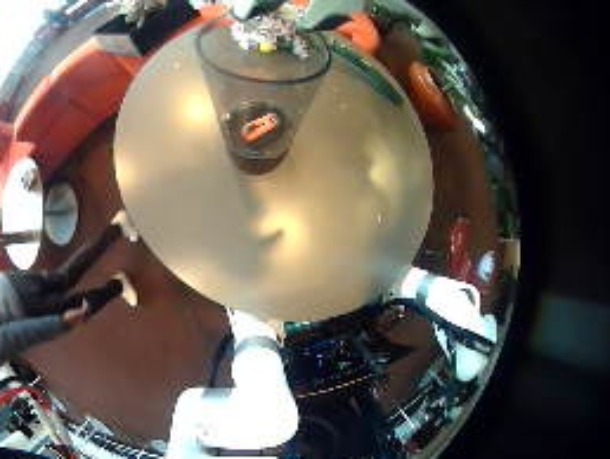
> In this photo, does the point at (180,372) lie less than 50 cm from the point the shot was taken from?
no
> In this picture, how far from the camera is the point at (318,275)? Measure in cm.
around 40.1 cm
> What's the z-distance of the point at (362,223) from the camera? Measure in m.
around 0.432 m
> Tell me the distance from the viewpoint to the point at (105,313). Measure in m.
around 0.706 m
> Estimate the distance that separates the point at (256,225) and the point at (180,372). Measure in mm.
around 1602 mm
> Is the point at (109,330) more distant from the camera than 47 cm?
yes
